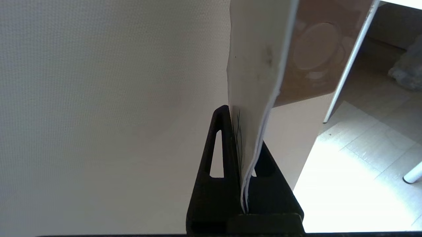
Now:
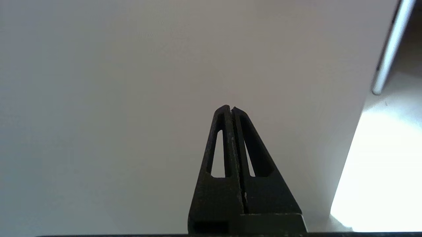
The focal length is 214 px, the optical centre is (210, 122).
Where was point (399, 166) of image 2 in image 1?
[333, 201]
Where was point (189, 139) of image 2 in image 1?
out of view
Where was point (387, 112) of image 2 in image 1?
[330, 143]
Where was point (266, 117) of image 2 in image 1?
[179, 223]
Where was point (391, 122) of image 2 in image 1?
[332, 154]
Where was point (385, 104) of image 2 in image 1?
[329, 133]
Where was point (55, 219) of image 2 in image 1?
out of view
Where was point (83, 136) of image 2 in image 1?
out of view
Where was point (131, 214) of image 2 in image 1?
out of view
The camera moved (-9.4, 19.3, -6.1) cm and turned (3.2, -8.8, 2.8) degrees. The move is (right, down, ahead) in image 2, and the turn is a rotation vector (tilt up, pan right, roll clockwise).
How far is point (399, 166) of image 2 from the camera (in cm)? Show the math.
Same point in image 1: (333, 201)
Lens distortion: small
Without the rotation = (333, 201) rotated by (-3.2, 8.8, -2.8) degrees = (390, 217)
Parallax in y = 217 - 166 = 51 px
Pixels from centre = 217 - 122 = 95 px
Depth = (focal length · move down - pixels from centre · move ahead) / parallax = (214 · 19.3 - 95 · (-6.1)) / 51 = (4130.2 - (-579.5)) / 51 = 4709.7 / 51 = 92.3 cm
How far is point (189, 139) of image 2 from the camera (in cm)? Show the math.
Same point in image 1: out of view, so can't triangulate
Estimated depth ≈ 39.4 cm
